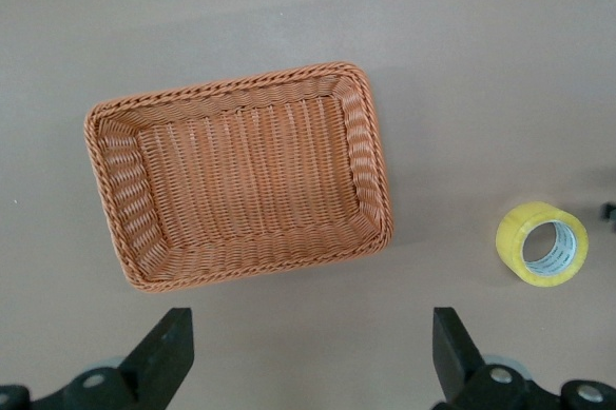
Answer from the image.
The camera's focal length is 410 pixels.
Input: What's the lateral misalignment of the brown basket at pixel (248, 176) relative to the jaws?
Output: 0.113 m to the left, roughly.
Input: As viewed from the wrist camera, by how much is the brown basket at pixel (248, 176) above or below the gripper's line?
Output: Estimate: 0.010 m up.
Input: Along the viewing direction, how far away is the brown basket at pixel (248, 176)?
Output: It's about 0.550 m away.
